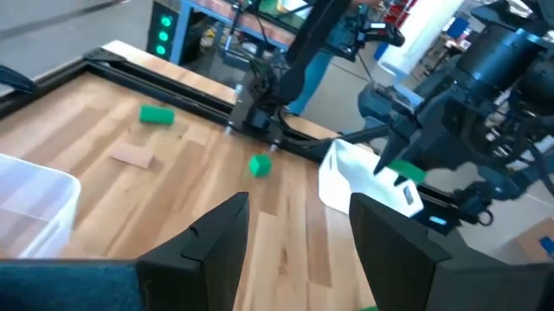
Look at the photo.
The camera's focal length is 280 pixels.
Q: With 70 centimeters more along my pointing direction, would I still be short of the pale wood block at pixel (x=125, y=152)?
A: No
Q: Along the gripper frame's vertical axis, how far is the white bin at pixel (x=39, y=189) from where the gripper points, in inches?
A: 3.3 inches down
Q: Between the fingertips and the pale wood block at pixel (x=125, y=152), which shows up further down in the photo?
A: The fingertips
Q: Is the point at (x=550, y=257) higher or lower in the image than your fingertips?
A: Lower
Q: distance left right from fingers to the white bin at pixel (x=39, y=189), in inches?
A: 11.1 inches to the left
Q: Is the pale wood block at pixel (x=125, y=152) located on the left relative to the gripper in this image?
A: Yes
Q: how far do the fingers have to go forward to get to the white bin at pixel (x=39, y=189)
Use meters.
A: 0.184 meters
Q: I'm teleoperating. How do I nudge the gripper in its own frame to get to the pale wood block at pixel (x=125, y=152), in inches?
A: 10.2 inches to the left / 3.6 inches down / 13.1 inches forward
